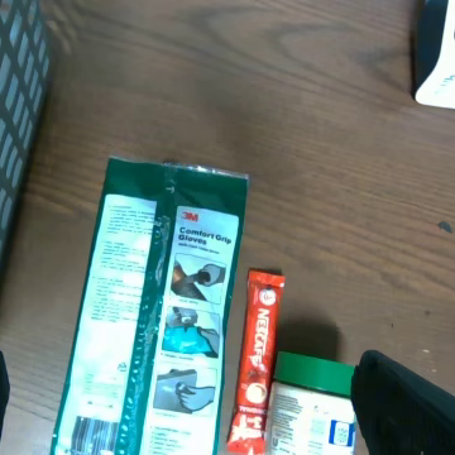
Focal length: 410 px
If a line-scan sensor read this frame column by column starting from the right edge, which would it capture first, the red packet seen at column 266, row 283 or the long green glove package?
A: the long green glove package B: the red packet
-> B
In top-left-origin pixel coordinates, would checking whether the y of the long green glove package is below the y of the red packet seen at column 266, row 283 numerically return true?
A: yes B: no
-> B
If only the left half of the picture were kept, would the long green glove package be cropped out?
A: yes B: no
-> B
